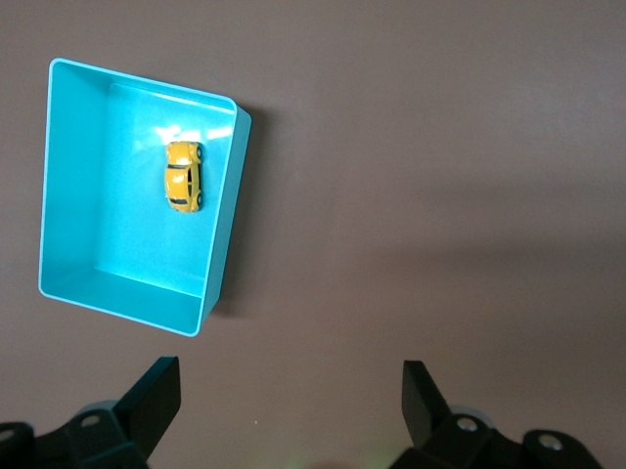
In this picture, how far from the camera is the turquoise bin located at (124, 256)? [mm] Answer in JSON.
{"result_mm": 615}

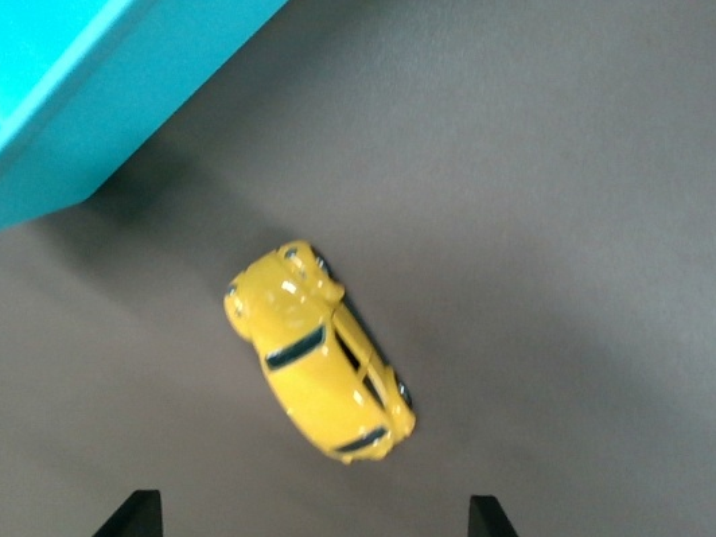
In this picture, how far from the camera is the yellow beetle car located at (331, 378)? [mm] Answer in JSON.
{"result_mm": 216}

